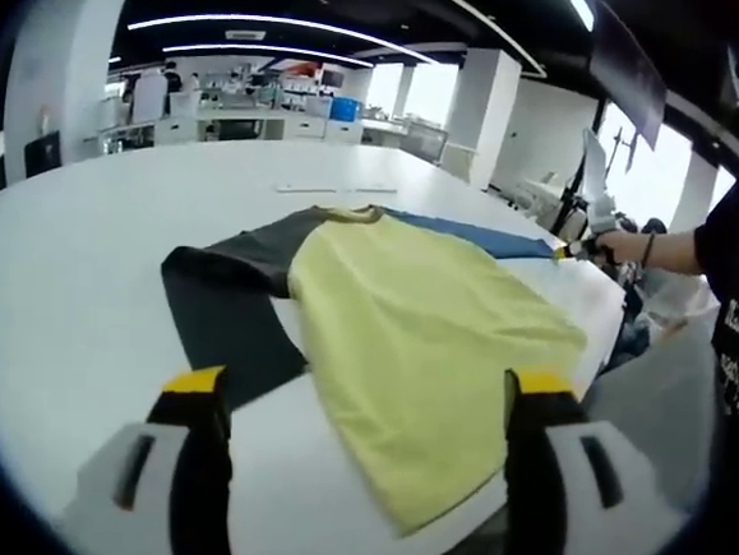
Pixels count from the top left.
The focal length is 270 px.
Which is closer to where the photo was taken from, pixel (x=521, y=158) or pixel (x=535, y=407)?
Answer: Pixel (x=535, y=407)
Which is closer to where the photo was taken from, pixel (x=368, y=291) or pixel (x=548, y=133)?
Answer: Pixel (x=368, y=291)
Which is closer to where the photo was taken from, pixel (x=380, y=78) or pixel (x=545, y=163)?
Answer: Pixel (x=545, y=163)
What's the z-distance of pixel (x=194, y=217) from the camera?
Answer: 1.2 ft
